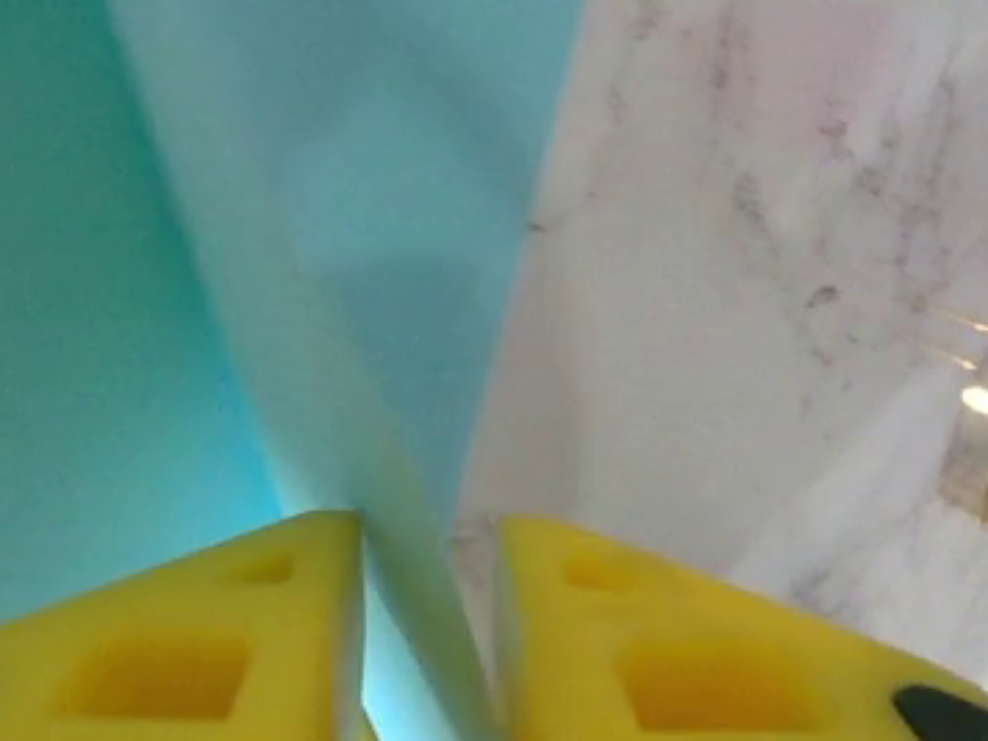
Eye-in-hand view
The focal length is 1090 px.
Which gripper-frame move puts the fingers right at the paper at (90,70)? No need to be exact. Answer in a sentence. My fingers reach the paper at (90,70) once I move 3 centimeters to the left, 4 centimeters up and 2 centimeters forward.
